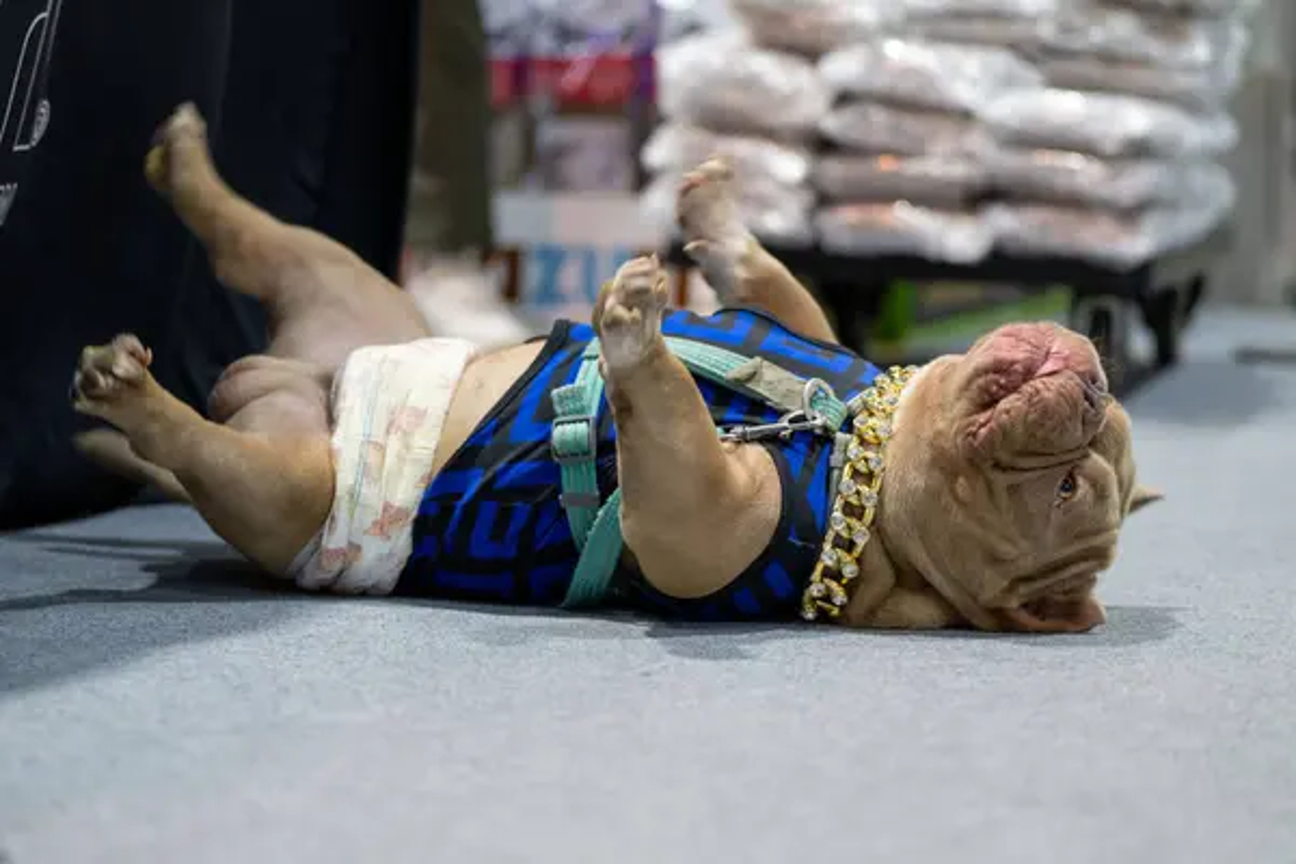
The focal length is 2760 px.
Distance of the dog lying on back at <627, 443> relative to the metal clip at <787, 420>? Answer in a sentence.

The distance of the metal clip at <787, 420> from the dog lying on back at <627, 443> is about 0.12 meters.

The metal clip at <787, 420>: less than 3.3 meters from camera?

Yes.

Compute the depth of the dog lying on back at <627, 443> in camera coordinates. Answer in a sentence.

The dog lying on back at <627, 443> lies at roughly 1.39 meters from the camera.

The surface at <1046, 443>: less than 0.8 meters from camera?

No.

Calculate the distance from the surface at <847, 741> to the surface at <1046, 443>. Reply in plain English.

Straight-line distance, the surface at <847, 741> to the surface at <1046, 443>: 0.22 meters.

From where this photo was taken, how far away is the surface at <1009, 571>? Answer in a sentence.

From the lens, the surface at <1009, 571> is about 1.43 meters away.

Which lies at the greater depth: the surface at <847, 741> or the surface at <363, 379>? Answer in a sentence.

Ranking the surface at <847, 741> and the surface at <363, 379> by depth, the farther comes out as the surface at <363, 379>.

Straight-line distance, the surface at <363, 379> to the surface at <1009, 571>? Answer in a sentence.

A string stretched from the surface at <363, 379> to the surface at <1009, 571> would measure 0.38 meters.

